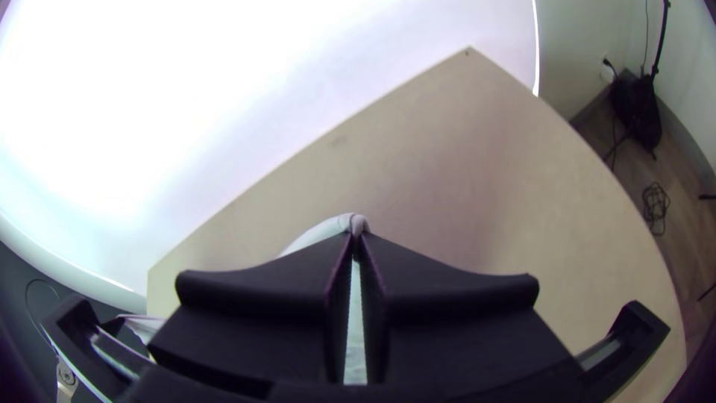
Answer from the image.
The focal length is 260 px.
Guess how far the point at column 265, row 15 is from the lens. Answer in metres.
0.325 m
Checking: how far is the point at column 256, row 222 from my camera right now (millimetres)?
462 mm
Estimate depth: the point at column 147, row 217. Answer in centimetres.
51.8 cm
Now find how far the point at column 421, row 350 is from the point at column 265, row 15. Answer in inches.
16.7 in
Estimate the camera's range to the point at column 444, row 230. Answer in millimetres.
287 mm
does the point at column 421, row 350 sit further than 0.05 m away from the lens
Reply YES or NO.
NO
